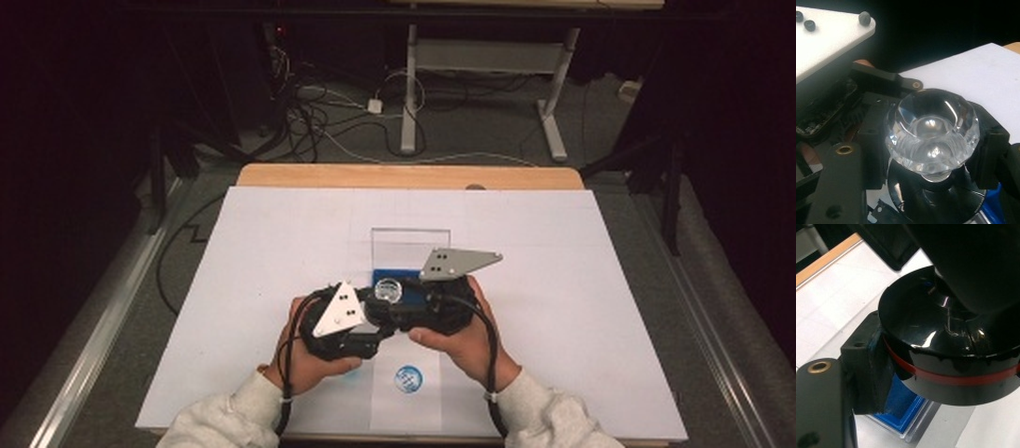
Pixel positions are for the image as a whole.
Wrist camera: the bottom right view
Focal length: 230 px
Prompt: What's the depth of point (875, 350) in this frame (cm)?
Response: 8.5 cm

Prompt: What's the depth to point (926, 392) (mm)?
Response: 87 mm

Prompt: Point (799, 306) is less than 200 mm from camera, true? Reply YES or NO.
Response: NO

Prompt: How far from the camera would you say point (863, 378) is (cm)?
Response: 8.2 cm

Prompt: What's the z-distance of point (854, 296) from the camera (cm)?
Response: 34.7 cm

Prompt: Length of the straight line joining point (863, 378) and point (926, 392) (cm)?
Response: 2.3 cm

